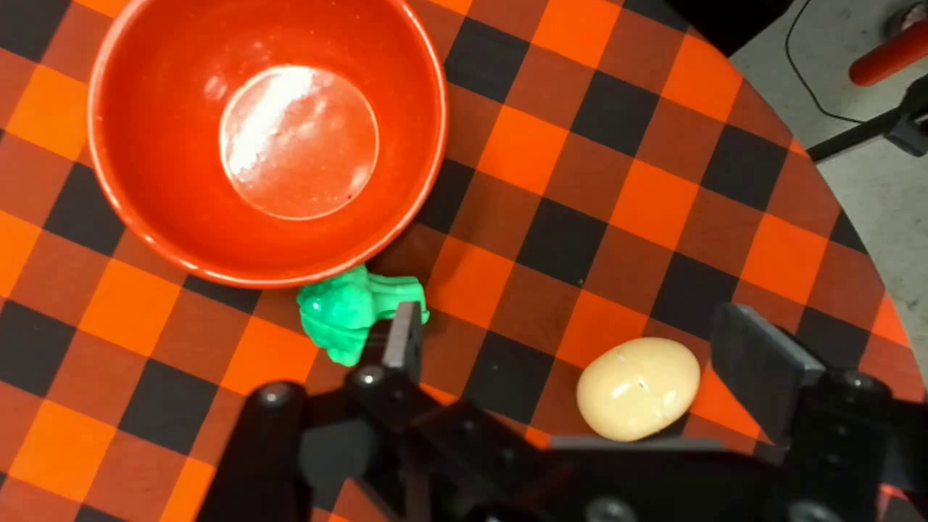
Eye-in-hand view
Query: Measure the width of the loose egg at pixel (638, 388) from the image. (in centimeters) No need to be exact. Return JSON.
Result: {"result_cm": 4}
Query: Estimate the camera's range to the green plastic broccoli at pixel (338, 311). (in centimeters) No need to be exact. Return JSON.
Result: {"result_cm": 24}
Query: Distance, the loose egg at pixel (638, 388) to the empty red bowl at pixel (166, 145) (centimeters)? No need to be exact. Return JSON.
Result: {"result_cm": 26}
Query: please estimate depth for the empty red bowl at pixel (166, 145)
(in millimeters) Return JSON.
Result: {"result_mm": 271}
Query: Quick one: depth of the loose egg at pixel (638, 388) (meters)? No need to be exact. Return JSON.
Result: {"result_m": 0.25}
